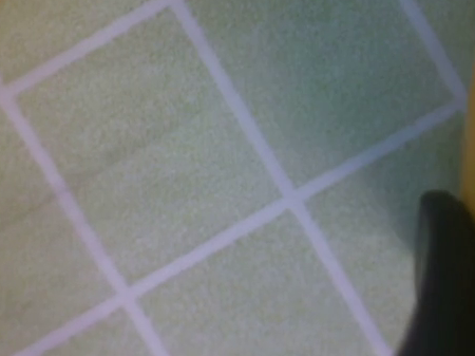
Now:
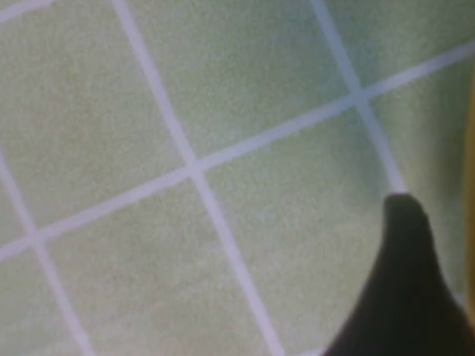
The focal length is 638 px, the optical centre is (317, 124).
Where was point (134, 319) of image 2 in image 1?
out of view
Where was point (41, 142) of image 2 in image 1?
out of view
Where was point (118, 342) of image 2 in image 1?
out of view
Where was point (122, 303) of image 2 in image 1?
out of view
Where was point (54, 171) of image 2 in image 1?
out of view
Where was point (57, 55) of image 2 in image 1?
out of view
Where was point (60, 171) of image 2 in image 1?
out of view
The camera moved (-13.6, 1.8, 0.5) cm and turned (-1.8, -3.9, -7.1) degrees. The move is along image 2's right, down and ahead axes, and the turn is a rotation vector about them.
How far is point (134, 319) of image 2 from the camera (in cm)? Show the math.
In image 1: out of view, so can't triangulate
Estimated depth ≈ 15.7 cm
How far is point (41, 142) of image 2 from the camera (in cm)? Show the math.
In image 1: out of view, so can't triangulate
Estimated depth ≈ 15.8 cm
